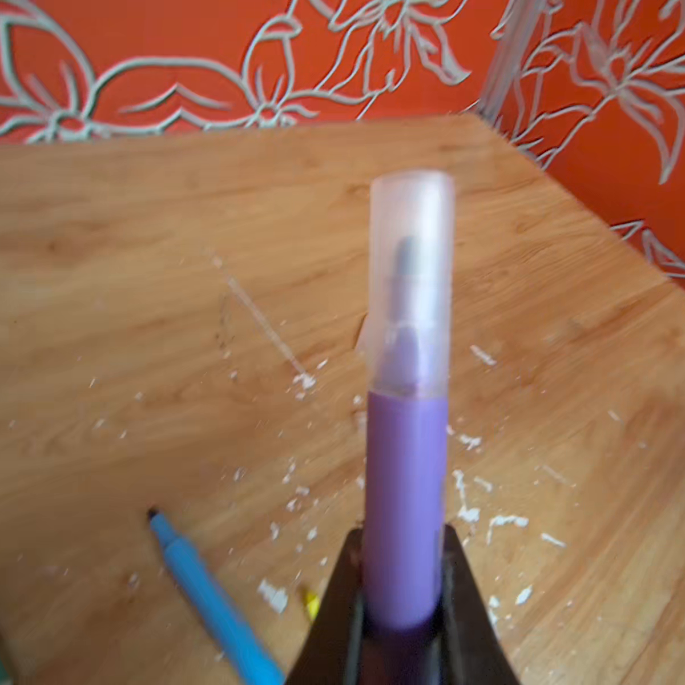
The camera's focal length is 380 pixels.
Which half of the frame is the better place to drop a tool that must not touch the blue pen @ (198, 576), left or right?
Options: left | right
right
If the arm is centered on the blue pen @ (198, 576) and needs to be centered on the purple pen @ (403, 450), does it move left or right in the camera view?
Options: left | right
right
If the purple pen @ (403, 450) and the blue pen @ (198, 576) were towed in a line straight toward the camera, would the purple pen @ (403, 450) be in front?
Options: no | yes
yes
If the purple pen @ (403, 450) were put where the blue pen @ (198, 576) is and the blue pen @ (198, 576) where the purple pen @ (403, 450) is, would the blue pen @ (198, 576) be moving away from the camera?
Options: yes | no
no
